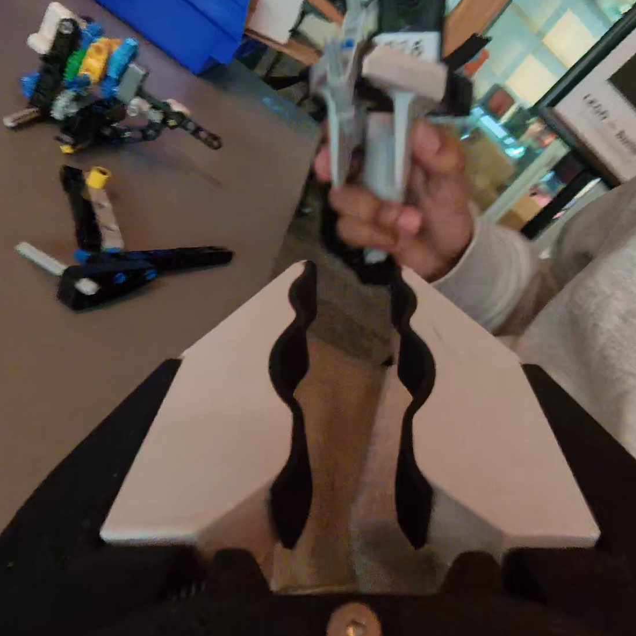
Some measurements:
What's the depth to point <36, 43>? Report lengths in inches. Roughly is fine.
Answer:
9 in
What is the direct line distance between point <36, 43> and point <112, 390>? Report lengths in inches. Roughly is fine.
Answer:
7 in
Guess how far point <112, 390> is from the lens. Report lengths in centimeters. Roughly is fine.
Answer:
18 cm
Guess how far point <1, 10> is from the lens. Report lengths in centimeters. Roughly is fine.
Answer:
32 cm
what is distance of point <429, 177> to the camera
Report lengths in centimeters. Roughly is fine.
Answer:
27 cm
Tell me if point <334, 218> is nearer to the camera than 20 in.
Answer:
yes
